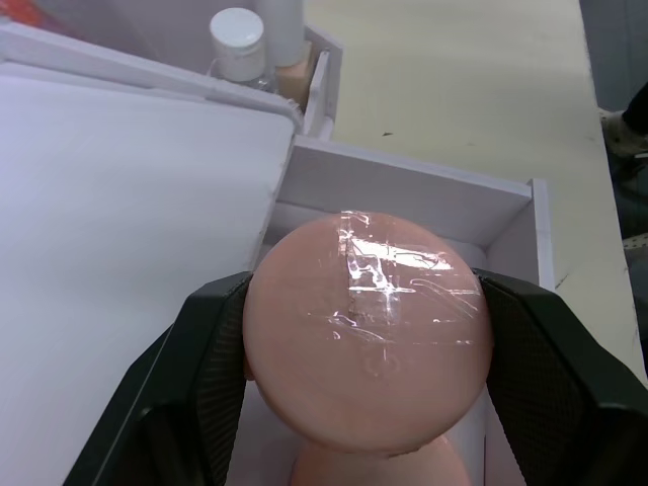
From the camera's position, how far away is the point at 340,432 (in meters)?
0.076

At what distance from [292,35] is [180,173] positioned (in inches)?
4.41

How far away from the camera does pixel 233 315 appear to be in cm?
8.5

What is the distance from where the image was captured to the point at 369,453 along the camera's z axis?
7.6 centimetres

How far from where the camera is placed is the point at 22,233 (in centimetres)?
11.8

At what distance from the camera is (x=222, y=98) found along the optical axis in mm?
139

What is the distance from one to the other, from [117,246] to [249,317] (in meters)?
0.056

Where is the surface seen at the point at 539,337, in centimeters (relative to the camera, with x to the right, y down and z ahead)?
(3.8, 1.7, 7.0)

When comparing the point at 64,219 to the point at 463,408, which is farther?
the point at 64,219

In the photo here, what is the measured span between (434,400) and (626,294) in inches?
9.21

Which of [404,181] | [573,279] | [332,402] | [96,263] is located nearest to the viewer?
[332,402]

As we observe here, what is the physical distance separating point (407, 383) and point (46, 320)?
95 mm

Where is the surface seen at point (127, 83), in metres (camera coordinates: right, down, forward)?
(-0.069, -0.055, 0.138)

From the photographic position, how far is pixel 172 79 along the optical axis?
0.134m

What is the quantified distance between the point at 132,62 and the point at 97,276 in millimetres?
73

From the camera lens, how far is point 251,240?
0.383 feet

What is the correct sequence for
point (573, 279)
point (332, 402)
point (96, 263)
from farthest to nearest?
point (573, 279) > point (96, 263) > point (332, 402)

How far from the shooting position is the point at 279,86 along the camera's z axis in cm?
21.5

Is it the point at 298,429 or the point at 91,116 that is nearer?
the point at 298,429

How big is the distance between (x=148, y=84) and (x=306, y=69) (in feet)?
0.358

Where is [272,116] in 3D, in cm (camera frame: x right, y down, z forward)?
(-1.8, -4.4, 14.2)

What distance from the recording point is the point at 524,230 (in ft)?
0.505
